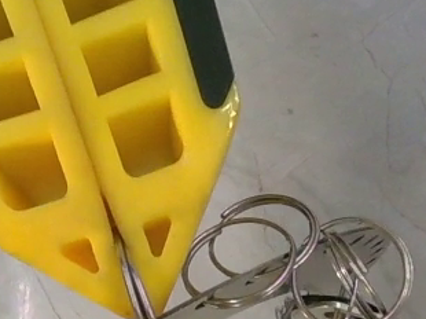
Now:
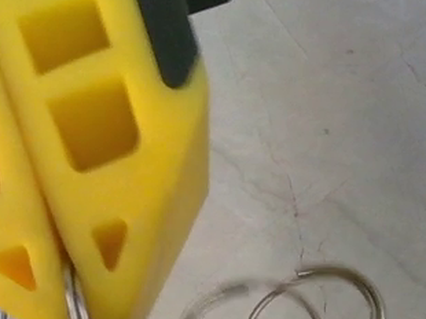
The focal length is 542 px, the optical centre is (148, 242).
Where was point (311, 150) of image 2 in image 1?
[276, 129]
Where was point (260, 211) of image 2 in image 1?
[227, 185]
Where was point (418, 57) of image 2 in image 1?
[376, 43]
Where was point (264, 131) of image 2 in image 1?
hidden
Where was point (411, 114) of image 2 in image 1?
[368, 98]
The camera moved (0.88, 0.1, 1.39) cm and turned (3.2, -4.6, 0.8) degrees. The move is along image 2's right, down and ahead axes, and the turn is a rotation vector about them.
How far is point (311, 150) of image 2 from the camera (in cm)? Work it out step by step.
Match in image 1: (276, 129)
Lens distortion: small
With the camera's turn undone = (276, 129) rotated by (-3.2, 4.6, -0.8) degrees = (320, 156)
Parallax in x = 320 - 311 = 9 px, too small to triangulate
Estimated depth ≈ 28.4 cm
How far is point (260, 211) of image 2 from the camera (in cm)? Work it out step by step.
Match in image 1: (227, 185)
Lens distortion: small
With the camera's turn undone = (227, 185) rotated by (-3.2, 4.6, -0.8) degrees = (271, 213)
Parallax in x = 271 - 260 = 11 px
Pixels from centre = 271 - 148 = 123 px
Depth = (focal length × move right - pixels from centre × move ahead) / parallax = (542 × 0.88 - 123 × 1.39) / 11 = (476.96 - 170.97) / 11 = 305.99 / 11 = 27.8 cm
